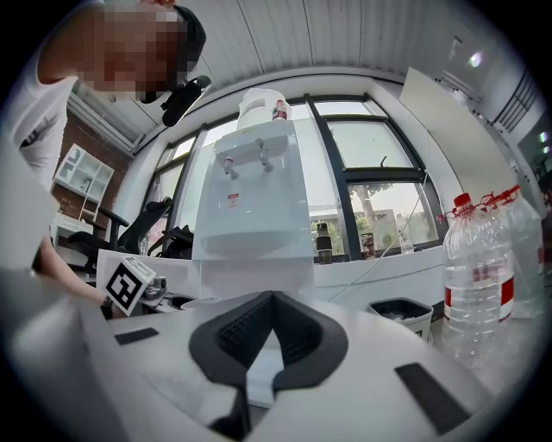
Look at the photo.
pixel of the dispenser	254,190
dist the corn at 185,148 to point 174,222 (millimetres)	not found
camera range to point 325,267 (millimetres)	521
